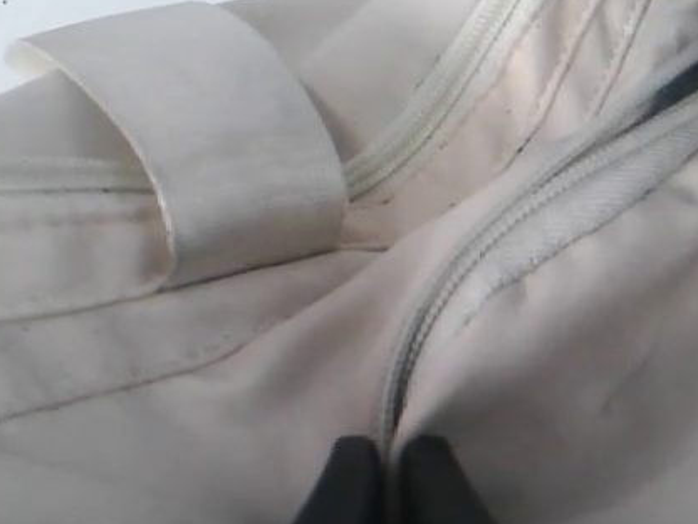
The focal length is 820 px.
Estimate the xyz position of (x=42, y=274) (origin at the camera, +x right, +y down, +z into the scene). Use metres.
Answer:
(-0.043, 0.002, 0.120)

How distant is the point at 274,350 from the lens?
132mm

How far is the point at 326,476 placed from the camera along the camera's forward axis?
102 millimetres

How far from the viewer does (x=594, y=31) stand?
0.561 feet

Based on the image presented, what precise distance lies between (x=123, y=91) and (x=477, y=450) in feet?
0.263

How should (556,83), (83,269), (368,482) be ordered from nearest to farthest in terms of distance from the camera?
(368,482), (83,269), (556,83)

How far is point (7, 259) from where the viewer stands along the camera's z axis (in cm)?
11.6

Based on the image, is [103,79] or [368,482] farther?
[103,79]

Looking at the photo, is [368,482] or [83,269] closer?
[368,482]

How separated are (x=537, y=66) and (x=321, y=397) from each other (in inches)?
3.35

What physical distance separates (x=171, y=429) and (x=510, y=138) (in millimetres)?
92

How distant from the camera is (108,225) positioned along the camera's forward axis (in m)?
0.126

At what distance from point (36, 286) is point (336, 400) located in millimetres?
48

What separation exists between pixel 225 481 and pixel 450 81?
0.095m

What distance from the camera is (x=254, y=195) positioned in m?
0.138

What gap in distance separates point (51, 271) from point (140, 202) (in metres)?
0.017

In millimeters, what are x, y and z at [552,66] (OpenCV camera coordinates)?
(42, -40, 170)

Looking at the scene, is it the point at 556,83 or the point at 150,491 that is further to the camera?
the point at 556,83

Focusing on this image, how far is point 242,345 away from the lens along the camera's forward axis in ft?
0.440

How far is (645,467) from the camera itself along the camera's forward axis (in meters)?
0.141

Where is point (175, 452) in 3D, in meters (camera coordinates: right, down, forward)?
(-0.025, 0.027, 0.119)

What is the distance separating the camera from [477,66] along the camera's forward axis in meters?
0.171

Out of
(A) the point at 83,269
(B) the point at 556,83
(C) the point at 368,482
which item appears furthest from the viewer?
(B) the point at 556,83
